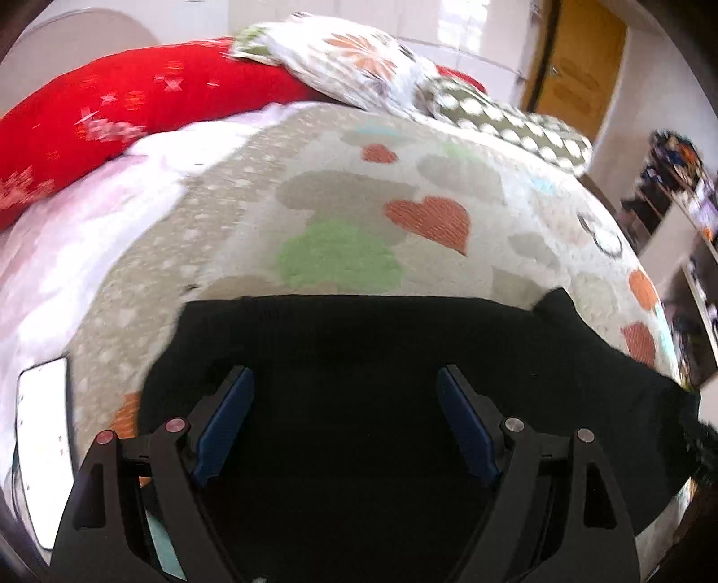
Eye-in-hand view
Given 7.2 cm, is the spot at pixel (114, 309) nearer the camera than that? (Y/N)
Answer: N
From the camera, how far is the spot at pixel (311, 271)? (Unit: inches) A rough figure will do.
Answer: Approximately 8 in
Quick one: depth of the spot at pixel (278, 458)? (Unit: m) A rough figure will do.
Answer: Approximately 0.11 m
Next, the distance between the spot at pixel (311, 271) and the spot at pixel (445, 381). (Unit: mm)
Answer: Approximately 130 mm
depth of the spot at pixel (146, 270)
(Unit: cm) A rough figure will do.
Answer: Approximately 19 cm
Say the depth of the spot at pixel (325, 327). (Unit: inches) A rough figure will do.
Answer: Approximately 5 in
